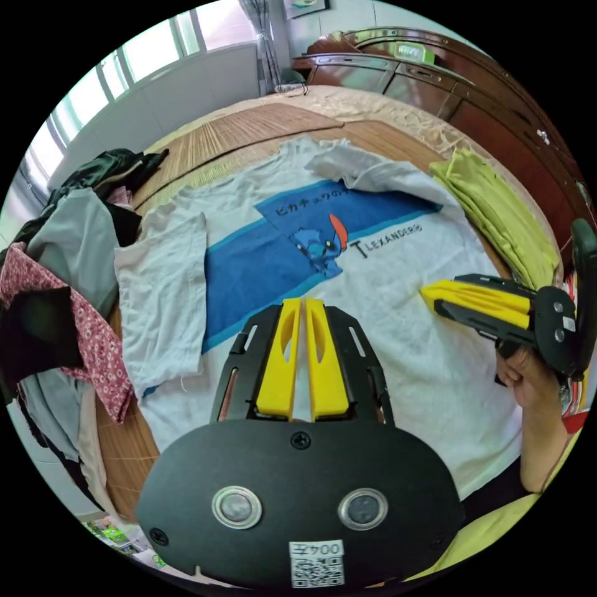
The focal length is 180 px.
> Which is nearest the camera out of pixel (234, 290) and pixel (323, 402)?
pixel (323, 402)
> the depth at pixel (435, 309) in centimeters? Number only.
18.8
> Checking: how far is pixel (185, 421) from my camera right now in centimeters? Number only.
17.4
> Roughly how far is pixel (435, 309) from pixel (420, 247) in the actual scene in centimeters? Number only.
11.0
